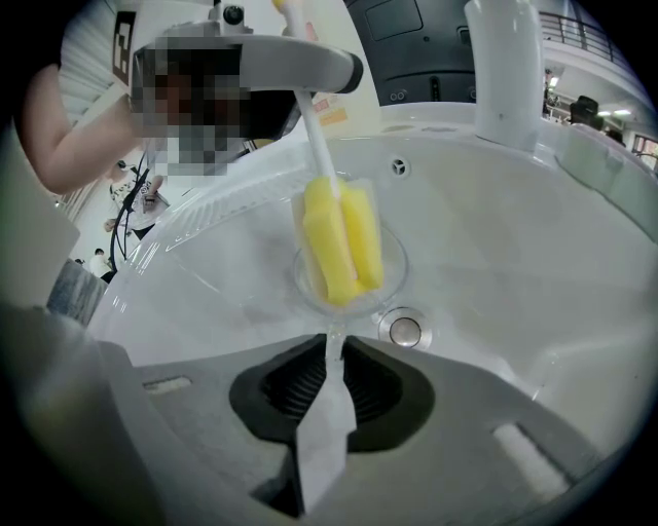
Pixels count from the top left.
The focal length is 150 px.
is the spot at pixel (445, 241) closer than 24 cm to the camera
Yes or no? Yes
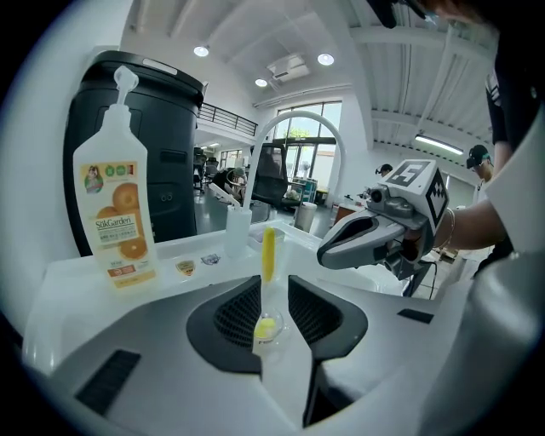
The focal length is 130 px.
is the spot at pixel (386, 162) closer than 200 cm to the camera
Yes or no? No
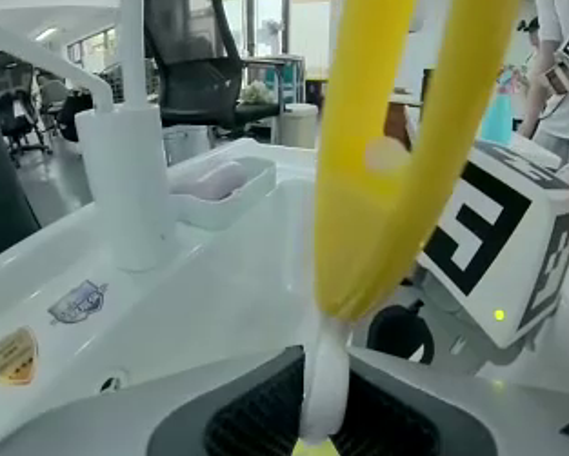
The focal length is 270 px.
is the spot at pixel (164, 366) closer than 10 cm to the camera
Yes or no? No
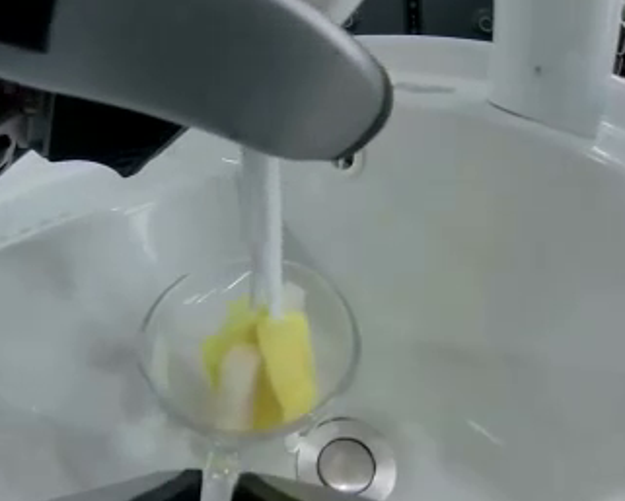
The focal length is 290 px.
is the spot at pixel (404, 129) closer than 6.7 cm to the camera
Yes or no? No
